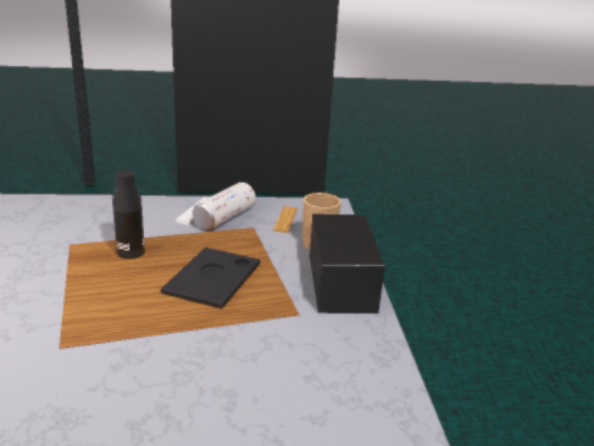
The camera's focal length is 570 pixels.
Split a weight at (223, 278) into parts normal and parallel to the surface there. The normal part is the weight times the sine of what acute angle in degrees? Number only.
86
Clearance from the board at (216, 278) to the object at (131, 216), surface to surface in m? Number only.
0.088
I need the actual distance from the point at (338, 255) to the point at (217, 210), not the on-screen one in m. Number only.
0.297
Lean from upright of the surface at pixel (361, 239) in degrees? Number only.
90
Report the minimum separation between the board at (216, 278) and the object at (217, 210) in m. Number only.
0.066
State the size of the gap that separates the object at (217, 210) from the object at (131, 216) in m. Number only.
0.111
